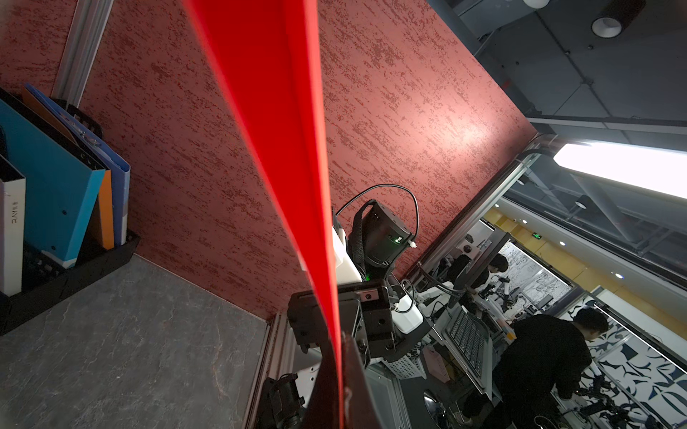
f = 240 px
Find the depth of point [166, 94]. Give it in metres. The depth is 0.589 m.
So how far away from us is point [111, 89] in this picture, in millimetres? It's roughly 578 mm from the lens.
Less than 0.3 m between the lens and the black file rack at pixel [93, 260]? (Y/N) N.
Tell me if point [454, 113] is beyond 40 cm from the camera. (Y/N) Y.
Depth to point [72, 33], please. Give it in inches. 20.0 in or so.
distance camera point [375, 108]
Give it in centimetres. That's 62.6 cm.
